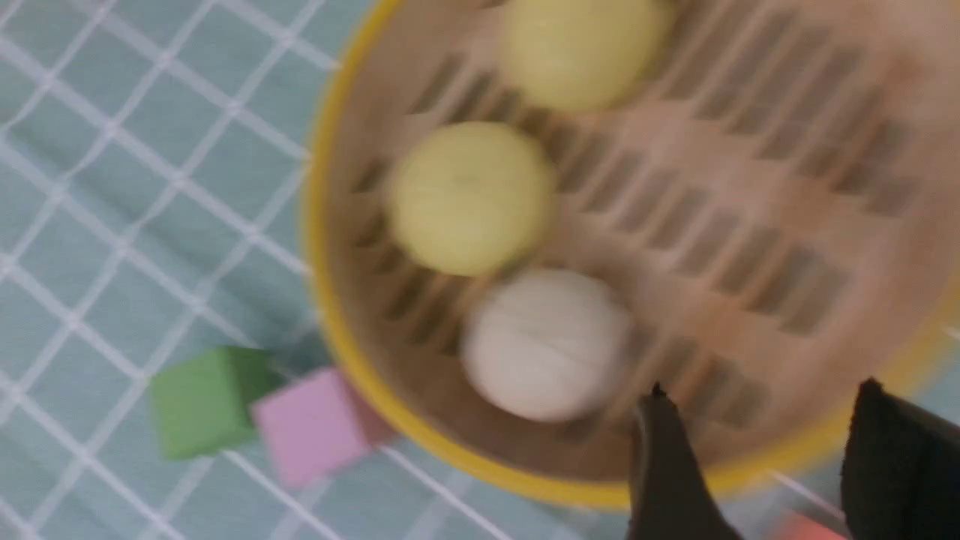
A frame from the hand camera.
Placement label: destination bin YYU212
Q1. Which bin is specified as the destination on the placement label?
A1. Bin YYU212.

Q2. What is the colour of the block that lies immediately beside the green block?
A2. The block beside the green one is pink.

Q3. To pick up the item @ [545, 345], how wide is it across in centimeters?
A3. 5.5

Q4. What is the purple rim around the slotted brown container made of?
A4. The rim of the container is yellow rather than purple, and its material cannot be determined with certainty.

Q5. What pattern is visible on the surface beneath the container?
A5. The surface bears a grid of crossing pale lines.

